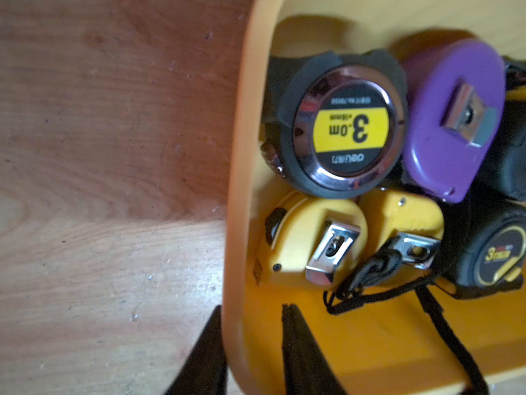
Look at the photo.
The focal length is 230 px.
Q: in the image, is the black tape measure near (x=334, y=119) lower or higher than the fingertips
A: In the image, the black tape measure near (x=334, y=119) appears higher than the fingertips.
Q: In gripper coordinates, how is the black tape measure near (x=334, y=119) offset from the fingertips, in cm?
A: It needs 3.5 cm right, 7.0 cm up and 3.4 cm forward.
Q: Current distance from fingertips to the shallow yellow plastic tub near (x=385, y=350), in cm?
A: About 7.6 cm straight-line.
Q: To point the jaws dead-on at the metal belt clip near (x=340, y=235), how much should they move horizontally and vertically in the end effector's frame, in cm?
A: Adjust 4.8 cm right and 1.4 cm up.
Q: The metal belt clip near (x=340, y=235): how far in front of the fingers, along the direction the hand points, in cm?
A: About 3.4 cm, forward only.
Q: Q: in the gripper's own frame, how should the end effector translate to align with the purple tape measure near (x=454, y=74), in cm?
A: Correction is 9.8 cm right and 8.5 cm up.
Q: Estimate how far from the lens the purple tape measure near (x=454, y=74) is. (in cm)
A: Its depth is about 10.7 cm.
